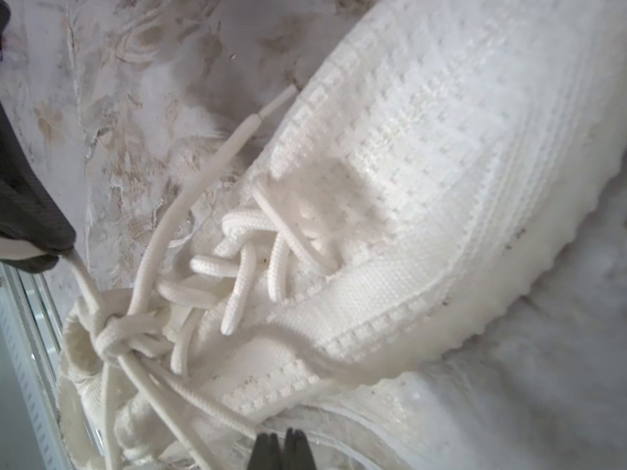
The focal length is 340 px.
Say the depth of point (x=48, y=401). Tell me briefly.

29.5 centimeters.

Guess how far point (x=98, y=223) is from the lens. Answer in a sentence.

I'd estimate 24.0 centimeters.

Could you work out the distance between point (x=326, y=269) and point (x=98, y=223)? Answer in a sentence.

That's roughly 22.0 centimeters.

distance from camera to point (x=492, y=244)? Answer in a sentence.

That's 8.9 centimeters.

